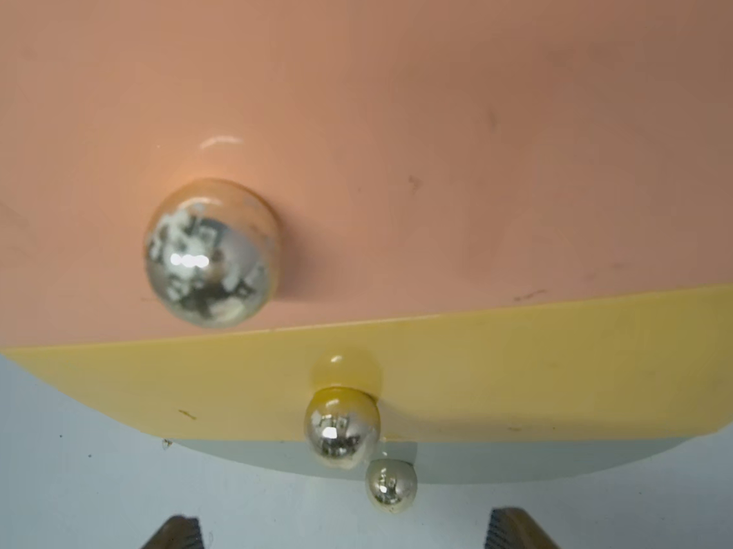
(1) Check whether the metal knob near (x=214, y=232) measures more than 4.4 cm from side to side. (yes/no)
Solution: No
